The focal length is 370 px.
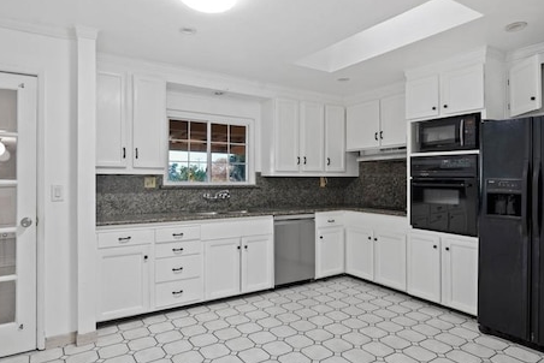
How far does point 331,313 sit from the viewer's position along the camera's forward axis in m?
3.48

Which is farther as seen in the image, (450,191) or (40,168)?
(450,191)

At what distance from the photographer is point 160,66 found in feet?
11.9

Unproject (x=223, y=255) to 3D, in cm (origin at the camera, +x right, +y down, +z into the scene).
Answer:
(-49, 74, 381)

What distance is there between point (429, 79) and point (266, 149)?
1990 millimetres

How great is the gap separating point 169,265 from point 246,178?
1636 millimetres

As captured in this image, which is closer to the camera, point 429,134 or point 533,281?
point 533,281

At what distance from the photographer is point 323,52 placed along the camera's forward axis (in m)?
3.75

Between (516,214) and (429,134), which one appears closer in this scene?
(516,214)

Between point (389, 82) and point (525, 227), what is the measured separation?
2159 millimetres

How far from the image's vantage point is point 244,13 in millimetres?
2497

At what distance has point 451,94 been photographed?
3414 mm

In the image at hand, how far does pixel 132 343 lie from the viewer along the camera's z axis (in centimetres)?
288

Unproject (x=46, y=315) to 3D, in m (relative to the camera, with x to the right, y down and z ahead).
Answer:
(-1.67, 0.99, 2.80)

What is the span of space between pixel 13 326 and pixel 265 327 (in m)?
1.86

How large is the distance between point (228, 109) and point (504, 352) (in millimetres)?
3532

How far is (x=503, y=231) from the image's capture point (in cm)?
290

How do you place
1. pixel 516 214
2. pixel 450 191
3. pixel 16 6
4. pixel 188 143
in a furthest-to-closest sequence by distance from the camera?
pixel 188 143
pixel 450 191
pixel 516 214
pixel 16 6

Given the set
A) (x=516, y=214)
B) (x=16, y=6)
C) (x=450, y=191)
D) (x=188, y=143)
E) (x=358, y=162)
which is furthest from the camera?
(x=358, y=162)

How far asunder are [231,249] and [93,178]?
156cm

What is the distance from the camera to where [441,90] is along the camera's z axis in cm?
350

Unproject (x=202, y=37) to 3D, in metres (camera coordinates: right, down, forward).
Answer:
(-0.56, -1.16, 2.94)

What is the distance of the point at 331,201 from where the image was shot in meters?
5.33
